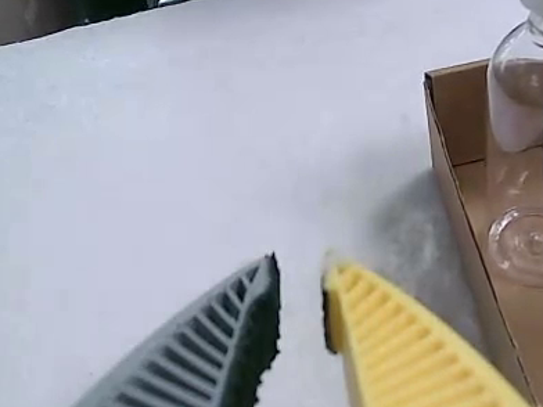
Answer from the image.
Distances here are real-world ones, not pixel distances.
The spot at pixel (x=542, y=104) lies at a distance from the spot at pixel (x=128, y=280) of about 233 mm.
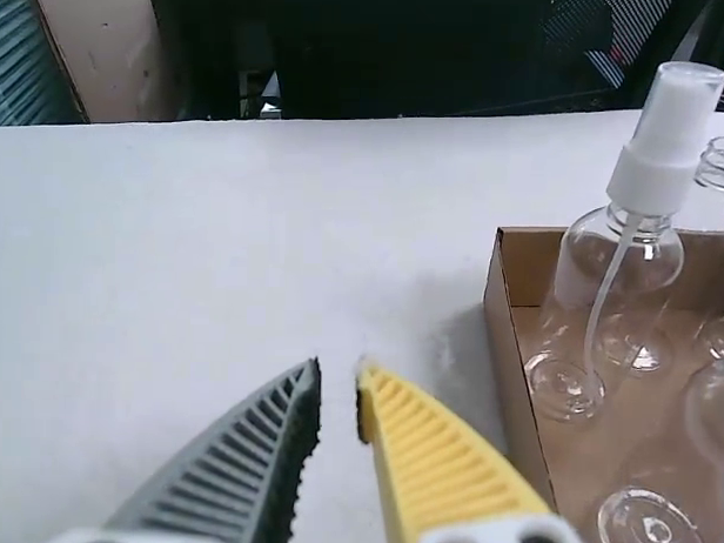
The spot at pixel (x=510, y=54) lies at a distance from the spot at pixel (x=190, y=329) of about 549 mm.
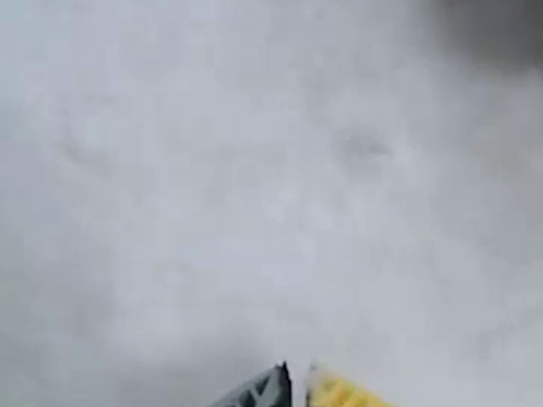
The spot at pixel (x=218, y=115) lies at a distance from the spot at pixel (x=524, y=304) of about 94 mm.
